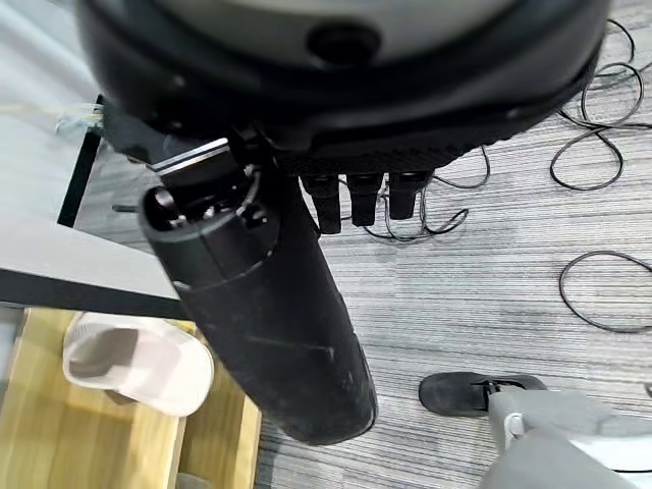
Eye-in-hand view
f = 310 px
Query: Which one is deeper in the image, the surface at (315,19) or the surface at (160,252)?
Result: surface at (160,252)
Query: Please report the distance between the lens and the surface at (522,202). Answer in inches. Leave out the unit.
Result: 24.0
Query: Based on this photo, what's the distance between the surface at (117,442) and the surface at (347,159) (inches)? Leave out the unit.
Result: 19.3
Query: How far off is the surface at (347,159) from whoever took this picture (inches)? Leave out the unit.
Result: 2.5
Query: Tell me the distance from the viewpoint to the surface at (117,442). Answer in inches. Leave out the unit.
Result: 15.1
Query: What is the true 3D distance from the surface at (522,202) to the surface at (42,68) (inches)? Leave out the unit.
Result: 61.8
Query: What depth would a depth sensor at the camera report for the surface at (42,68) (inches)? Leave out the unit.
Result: 42.2
